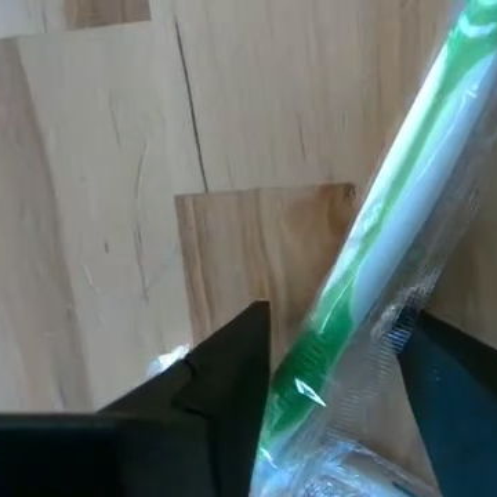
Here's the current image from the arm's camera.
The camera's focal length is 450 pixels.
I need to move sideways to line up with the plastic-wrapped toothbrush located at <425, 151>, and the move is 1.2 centimetres right.
